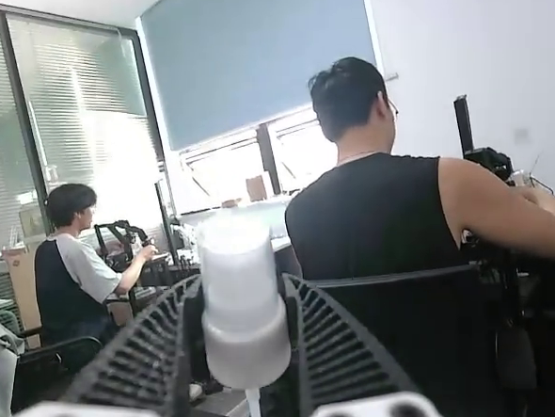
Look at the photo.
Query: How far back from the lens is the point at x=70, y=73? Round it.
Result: 2.98 m
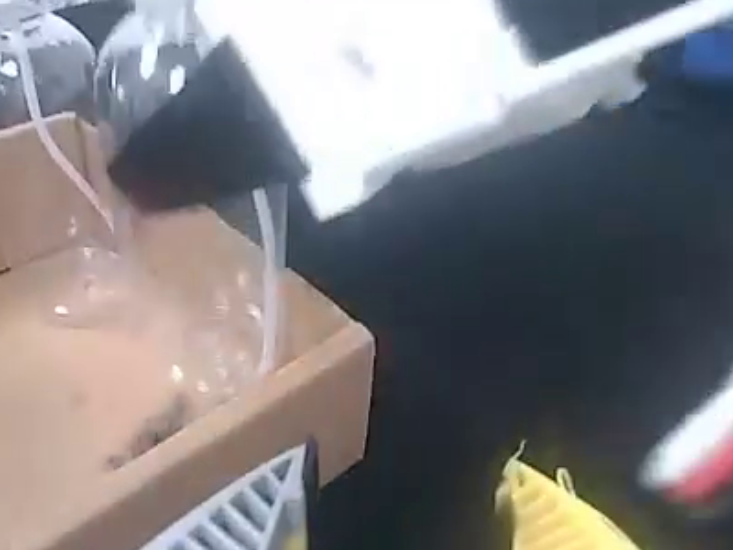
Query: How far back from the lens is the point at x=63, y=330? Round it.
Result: 0.29 m
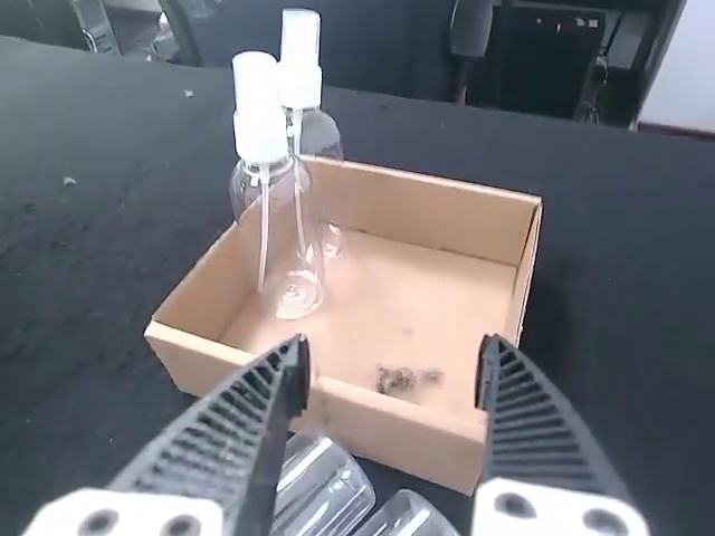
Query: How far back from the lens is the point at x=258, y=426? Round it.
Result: 0.10 m
